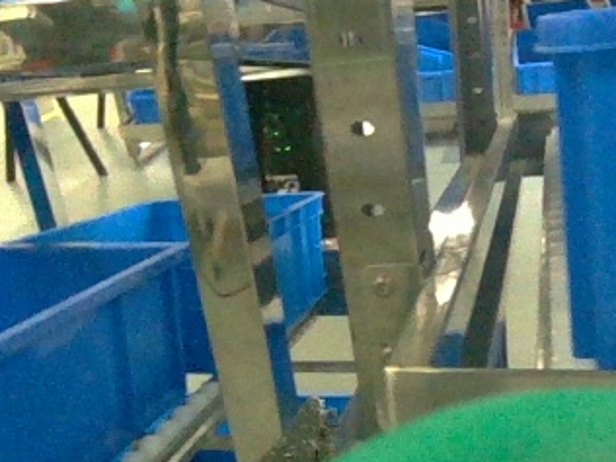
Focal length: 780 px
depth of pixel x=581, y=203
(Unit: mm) 328 millimeters or so.
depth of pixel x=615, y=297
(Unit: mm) 330 millimeters or so.
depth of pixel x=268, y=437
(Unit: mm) 512 millimeters or so.
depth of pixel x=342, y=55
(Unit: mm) 425 millimeters or so.
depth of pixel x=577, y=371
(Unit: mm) 338 millimeters or so.
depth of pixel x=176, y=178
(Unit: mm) 457 millimeters or so.
